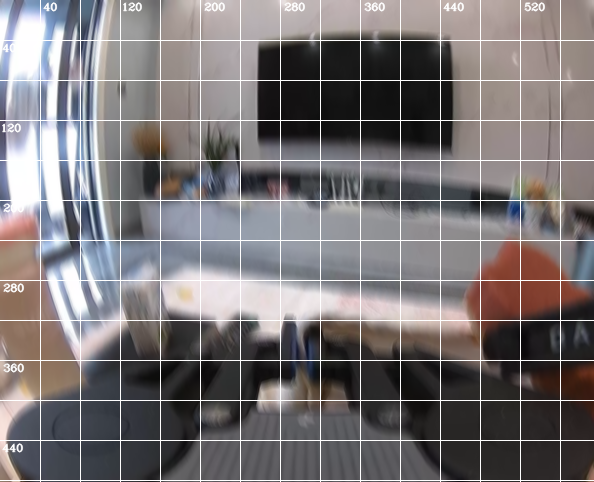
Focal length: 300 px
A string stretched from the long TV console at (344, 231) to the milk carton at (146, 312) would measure 4.8 feet.
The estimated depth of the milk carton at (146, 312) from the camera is 1.1 feet.
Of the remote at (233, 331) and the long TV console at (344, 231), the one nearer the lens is the remote.
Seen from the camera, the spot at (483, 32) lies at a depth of 4.1 feet.
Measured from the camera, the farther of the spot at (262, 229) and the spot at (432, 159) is the spot at (262, 229).
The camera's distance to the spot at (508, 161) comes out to 4.8 feet.
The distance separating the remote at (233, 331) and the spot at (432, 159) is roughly 5.4 feet.
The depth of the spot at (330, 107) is 5.5 feet.
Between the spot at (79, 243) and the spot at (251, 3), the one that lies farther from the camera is the spot at (79, 243).
